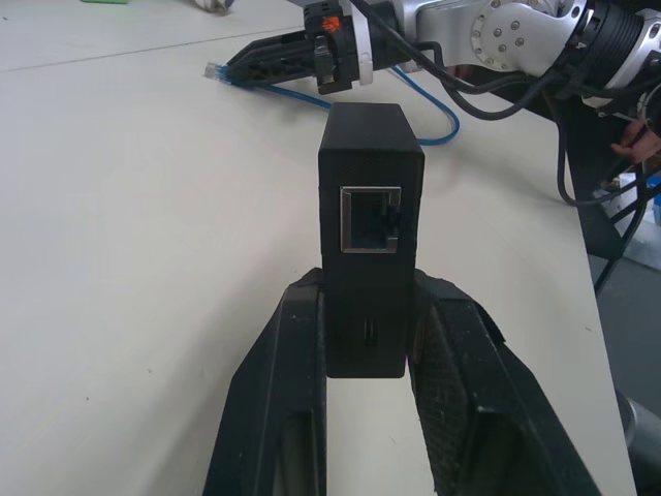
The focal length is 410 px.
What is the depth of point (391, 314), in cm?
8.7
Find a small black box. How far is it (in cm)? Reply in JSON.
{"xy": [370, 154], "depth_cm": 7.7}
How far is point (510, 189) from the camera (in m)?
0.373
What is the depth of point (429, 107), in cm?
46.5
